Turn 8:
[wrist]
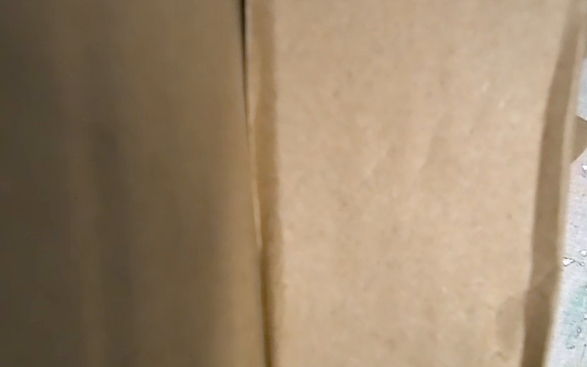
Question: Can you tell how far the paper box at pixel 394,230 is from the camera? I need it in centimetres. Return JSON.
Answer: {"answer_cm": 6}

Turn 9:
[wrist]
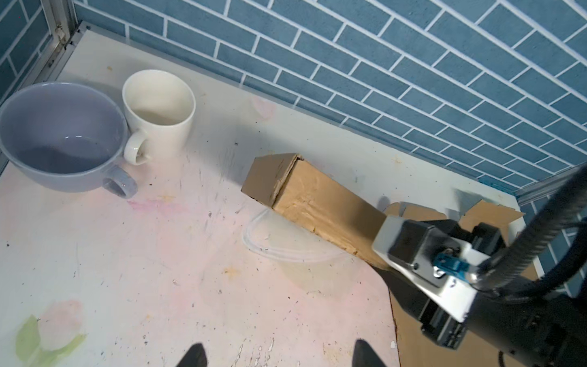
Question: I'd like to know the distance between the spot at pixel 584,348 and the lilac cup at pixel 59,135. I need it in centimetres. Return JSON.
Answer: {"answer_cm": 53}

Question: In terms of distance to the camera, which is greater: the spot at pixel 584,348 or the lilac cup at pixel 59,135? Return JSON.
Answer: {"answer": "lilac cup at pixel 59,135"}

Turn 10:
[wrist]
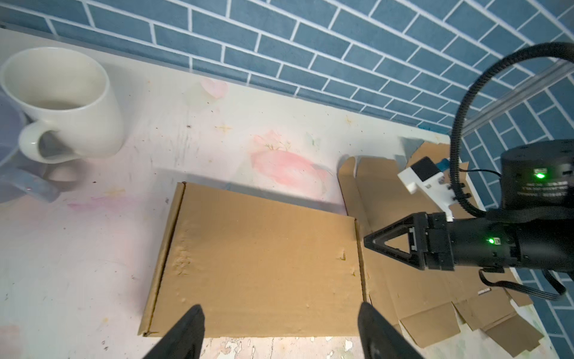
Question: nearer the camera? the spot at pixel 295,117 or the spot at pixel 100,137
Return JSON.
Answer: {"answer": "spot at pixel 100,137"}

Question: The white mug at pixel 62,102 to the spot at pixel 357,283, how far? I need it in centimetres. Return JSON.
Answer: {"answer_cm": 45}

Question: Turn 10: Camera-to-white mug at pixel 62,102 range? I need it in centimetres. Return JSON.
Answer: {"answer_cm": 25}

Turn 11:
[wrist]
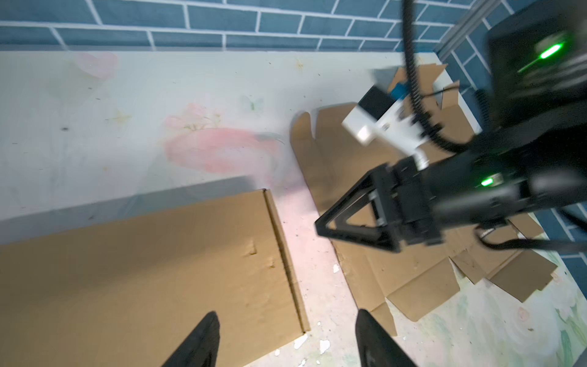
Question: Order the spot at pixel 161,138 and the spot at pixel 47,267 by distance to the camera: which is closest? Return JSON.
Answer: {"answer": "spot at pixel 47,267"}

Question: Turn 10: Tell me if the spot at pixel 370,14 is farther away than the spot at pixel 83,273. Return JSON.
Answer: {"answer": true}

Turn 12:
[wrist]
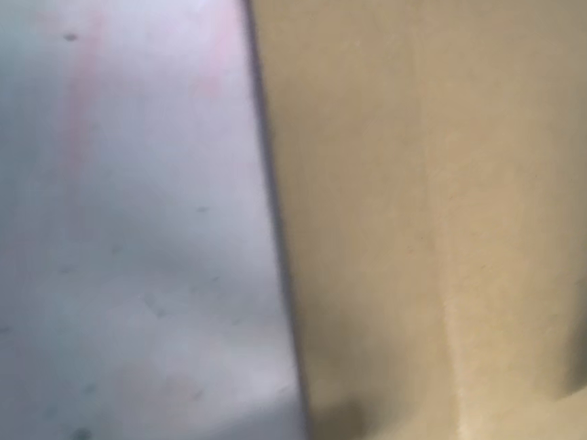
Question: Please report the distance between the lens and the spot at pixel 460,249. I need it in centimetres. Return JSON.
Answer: {"answer_cm": 13}

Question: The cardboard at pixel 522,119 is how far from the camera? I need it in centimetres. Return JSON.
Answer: {"answer_cm": 15}

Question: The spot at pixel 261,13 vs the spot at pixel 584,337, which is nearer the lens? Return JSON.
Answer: {"answer": "spot at pixel 261,13"}

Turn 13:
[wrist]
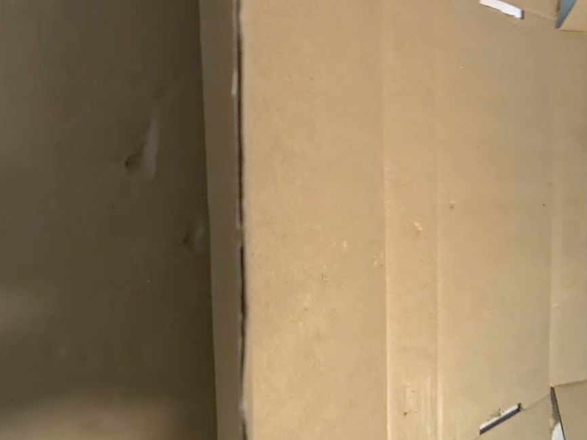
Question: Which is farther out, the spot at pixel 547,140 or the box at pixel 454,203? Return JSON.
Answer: {"answer": "spot at pixel 547,140"}

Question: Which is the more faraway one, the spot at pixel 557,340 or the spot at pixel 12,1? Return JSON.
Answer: {"answer": "spot at pixel 557,340"}

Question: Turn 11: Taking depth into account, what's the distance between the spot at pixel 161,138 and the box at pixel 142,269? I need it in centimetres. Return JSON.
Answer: {"answer_cm": 18}

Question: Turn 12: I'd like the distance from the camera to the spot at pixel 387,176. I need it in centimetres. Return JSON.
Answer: {"answer_cm": 12}

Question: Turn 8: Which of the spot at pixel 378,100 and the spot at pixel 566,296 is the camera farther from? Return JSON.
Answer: {"answer": "spot at pixel 566,296"}

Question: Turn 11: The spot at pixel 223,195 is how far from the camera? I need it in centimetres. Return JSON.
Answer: {"answer_cm": 30}

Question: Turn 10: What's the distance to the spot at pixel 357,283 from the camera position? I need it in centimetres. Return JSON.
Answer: {"answer_cm": 30}

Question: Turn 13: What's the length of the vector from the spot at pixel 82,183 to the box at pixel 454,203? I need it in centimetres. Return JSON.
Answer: {"answer_cm": 21}

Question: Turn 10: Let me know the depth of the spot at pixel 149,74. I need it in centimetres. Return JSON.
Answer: {"answer_cm": 37}

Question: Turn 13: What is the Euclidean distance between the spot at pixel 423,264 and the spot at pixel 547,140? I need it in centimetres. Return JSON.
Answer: {"answer_cm": 17}

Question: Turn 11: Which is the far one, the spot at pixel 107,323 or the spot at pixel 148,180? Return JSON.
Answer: {"answer": "spot at pixel 148,180"}

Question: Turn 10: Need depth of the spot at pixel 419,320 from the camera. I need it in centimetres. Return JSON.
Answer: {"answer_cm": 38}

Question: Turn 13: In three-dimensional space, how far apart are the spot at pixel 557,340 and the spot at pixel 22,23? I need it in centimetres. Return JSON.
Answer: {"answer_cm": 41}

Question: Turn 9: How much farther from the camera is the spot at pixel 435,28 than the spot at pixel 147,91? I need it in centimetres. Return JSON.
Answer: {"answer_cm": 13}

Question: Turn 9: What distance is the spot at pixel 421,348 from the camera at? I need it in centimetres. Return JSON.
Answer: {"answer_cm": 46}

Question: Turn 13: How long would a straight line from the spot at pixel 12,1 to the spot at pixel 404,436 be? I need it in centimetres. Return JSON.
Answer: {"answer_cm": 25}

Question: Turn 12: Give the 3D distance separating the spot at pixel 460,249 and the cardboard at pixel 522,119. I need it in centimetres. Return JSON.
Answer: {"answer_cm": 5}

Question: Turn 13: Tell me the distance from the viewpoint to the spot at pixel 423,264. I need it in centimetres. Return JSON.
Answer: {"answer_cm": 26}

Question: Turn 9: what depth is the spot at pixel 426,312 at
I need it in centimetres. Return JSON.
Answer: {"answer_cm": 24}

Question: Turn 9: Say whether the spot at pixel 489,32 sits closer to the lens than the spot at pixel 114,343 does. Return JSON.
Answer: {"answer": false}

